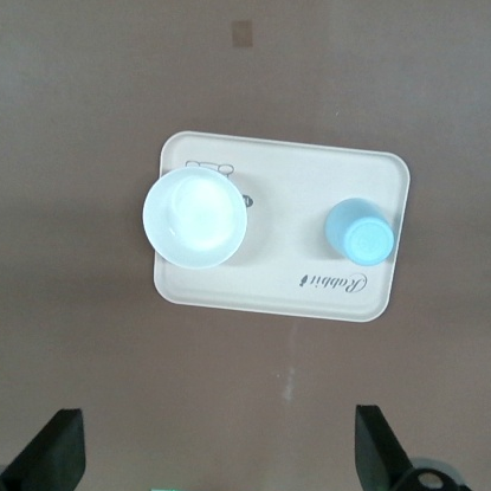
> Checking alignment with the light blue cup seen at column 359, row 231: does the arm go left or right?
Right.
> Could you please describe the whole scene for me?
A white tray with rounded corners lies on a plain brownish surface, holding a pale bowl on its left side and a light blue cup on its right. The tray has some printed lettering that appears upside down. Two dark gripper fingers are visible at the bottom corners of the picture.
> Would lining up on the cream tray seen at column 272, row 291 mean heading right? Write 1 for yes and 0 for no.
1
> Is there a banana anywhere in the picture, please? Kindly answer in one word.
No
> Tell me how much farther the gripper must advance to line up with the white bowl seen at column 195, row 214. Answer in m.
0.402 meters.
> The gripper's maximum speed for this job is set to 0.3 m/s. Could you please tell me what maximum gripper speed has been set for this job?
The maximum gripper speed is set to 0.3 m/s.
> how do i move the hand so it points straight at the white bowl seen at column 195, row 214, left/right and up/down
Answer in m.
Left 0.058 meters, up 0.060 meters.
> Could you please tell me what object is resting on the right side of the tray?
A light blue cup
